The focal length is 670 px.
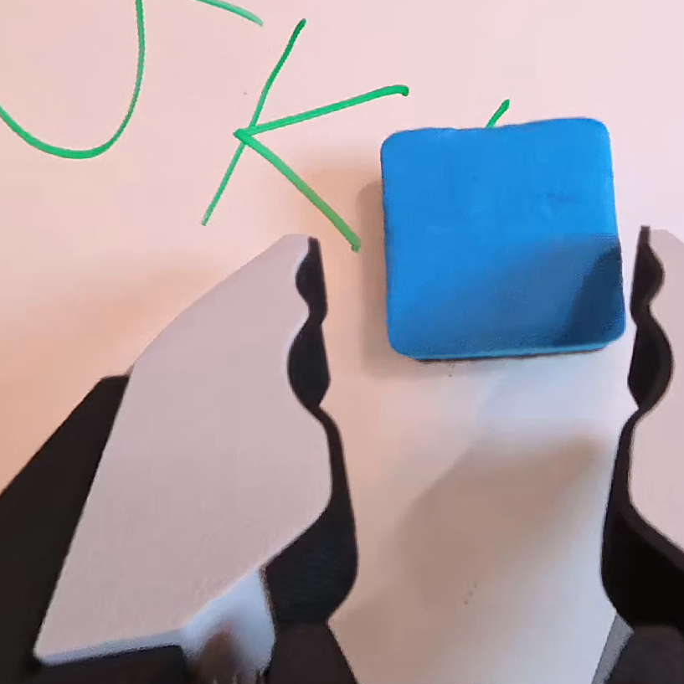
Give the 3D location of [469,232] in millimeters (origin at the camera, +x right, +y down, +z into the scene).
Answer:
(27, -23, 137)

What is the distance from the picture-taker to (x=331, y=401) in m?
0.17

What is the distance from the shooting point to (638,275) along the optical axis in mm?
115

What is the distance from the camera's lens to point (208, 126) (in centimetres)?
18.1

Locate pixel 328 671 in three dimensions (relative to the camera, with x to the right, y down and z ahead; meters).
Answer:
(0.000, 0.028, 0.062)

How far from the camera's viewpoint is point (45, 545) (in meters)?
0.08

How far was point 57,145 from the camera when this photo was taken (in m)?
0.19

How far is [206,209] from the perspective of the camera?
0.18 m

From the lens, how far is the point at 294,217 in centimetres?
17.4

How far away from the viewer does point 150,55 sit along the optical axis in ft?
0.61

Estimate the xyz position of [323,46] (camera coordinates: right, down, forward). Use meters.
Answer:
(-0.004, -0.077, 0.174)

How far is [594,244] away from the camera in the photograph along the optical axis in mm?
131
